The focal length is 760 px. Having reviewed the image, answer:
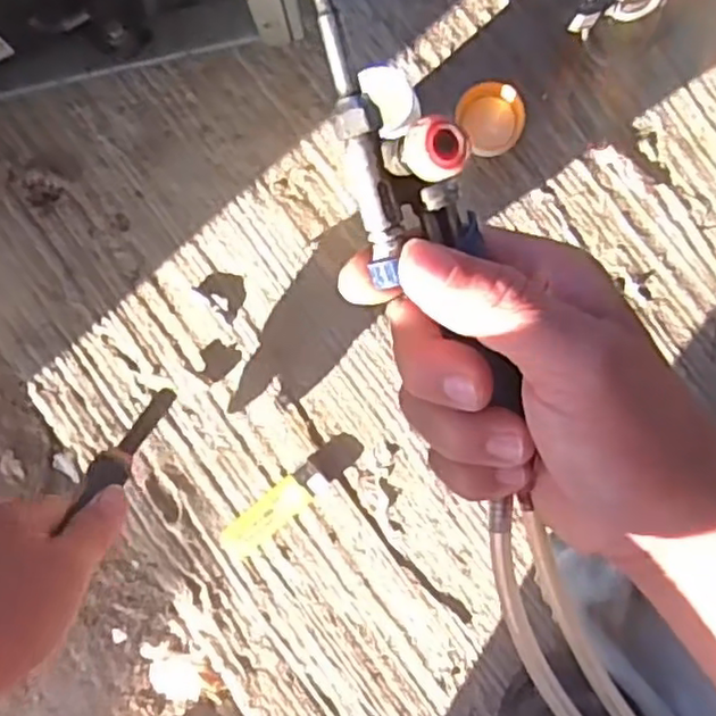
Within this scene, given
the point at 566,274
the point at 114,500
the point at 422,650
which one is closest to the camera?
the point at 566,274

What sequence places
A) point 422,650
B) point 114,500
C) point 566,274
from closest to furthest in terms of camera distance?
point 566,274 < point 114,500 < point 422,650

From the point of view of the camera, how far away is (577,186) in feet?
1.80

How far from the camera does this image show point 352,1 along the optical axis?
56.7cm

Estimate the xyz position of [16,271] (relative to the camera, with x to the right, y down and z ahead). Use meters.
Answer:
(-0.252, -0.064, 0.558)

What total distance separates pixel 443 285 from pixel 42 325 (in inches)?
16.14

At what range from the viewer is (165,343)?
55.1 cm

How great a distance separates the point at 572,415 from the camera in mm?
221

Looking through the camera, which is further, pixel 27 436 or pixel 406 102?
pixel 27 436

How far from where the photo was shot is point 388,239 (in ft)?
0.81

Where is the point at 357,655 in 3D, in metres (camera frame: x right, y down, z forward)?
(0.000, 0.208, 0.530)

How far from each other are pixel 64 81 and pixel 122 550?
0.35 meters

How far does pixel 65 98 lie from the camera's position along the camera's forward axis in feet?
1.85

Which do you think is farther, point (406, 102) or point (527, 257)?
point (406, 102)

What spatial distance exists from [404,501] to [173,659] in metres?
0.20

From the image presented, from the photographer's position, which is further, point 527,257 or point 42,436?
point 42,436

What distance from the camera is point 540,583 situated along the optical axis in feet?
1.66

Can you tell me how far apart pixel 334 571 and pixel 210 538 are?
0.298ft

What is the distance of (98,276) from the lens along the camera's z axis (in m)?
0.56

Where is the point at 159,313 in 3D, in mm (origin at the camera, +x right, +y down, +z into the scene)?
(-144, -33, 552)

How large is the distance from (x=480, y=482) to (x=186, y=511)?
327 mm

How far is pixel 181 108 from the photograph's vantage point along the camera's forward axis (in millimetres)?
558

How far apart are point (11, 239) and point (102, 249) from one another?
69 mm
